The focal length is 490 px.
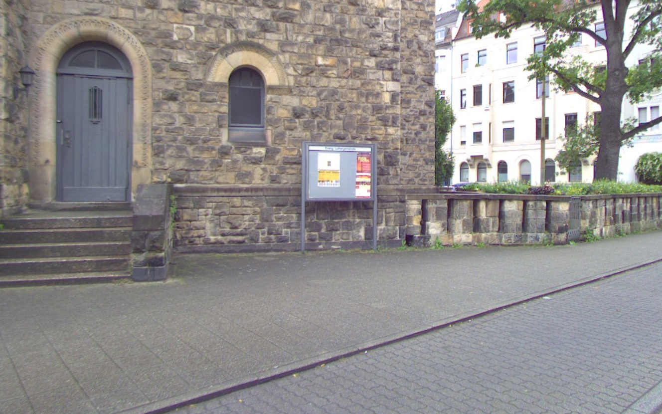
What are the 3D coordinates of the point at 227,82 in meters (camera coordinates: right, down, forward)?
(-1.87, -2.19, 8.98)

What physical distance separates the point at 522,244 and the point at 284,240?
17.0ft

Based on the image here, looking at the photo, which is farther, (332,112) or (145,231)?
(332,112)

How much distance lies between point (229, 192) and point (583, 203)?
27.5 ft

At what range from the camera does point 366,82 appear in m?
9.71

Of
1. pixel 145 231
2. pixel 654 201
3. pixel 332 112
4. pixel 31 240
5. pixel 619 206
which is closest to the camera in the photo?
pixel 145 231

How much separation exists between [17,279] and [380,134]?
21.0 ft

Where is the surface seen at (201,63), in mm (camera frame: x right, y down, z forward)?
(-2326, -2484, 8917)

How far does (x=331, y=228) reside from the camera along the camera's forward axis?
9.52m

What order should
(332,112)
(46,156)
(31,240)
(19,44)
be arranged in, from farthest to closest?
(332,112), (46,156), (19,44), (31,240)

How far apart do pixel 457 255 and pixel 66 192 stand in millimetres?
6980

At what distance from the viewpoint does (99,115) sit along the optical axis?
8.75 meters

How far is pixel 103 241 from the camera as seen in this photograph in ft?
23.8

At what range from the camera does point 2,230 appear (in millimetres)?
7079

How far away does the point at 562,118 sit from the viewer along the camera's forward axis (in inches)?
1619

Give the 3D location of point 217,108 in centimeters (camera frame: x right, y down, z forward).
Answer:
(-205, -172, 899)

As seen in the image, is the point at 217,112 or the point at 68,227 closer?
the point at 68,227

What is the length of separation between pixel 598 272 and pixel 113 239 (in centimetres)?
743

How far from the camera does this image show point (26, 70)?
758 centimetres

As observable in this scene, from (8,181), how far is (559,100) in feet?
139

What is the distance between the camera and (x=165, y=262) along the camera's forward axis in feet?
22.1

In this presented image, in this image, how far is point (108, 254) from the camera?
23.2 feet

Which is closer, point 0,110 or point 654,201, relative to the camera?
point 0,110
